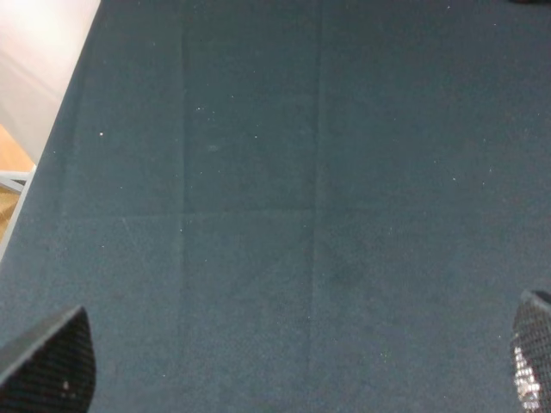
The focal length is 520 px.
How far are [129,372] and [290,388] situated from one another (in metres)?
0.105

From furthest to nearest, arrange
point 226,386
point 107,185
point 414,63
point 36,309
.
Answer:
point 414,63 → point 107,185 → point 36,309 → point 226,386

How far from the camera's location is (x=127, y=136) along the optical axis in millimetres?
441

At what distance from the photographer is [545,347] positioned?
0.099 meters

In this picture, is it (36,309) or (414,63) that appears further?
(414,63)

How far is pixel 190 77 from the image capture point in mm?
471

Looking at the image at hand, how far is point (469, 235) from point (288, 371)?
160 mm

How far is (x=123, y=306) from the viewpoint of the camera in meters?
0.365

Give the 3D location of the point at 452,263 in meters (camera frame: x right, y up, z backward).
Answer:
(0.123, -0.042, -0.365)

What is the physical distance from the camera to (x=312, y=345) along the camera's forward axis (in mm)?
343

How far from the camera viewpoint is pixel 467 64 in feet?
1.492

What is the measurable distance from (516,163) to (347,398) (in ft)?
0.721

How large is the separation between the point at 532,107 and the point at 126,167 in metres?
0.331

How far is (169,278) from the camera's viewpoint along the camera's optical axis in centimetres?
37.3

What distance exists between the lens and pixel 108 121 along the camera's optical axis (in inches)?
17.74

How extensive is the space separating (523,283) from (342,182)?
0.470 ft

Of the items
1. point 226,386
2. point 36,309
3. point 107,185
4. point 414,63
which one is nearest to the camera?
point 226,386

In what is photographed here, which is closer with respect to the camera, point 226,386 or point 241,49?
point 226,386

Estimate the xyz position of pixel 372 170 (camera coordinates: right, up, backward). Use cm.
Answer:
(7.6, 2.5, -40.8)

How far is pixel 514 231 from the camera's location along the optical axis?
1.229 feet

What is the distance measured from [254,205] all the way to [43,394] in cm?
31.0

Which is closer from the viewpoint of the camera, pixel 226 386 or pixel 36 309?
pixel 226 386

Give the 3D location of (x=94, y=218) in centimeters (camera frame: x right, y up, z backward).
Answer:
(-13.8, -1.1, -40.3)
